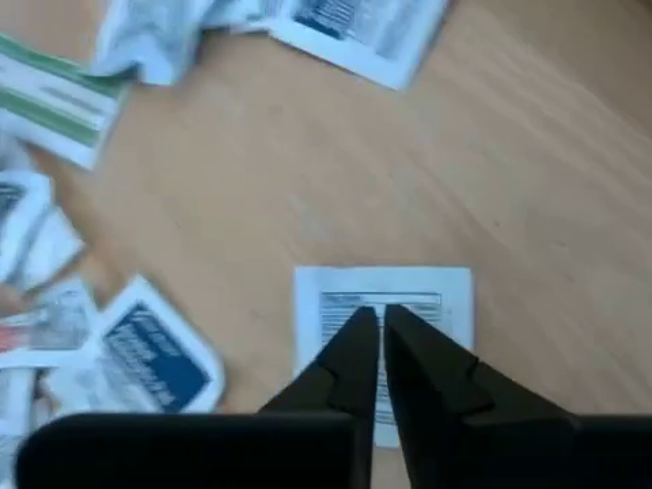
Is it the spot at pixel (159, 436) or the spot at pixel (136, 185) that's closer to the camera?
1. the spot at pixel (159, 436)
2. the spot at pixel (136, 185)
1.
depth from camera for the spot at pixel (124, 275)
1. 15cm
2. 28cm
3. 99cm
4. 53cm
1.
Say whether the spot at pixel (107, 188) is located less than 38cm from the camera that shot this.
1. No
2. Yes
2.
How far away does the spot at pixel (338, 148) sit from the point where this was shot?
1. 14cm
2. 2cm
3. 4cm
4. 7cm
1.
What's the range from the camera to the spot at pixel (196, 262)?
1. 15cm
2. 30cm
1.
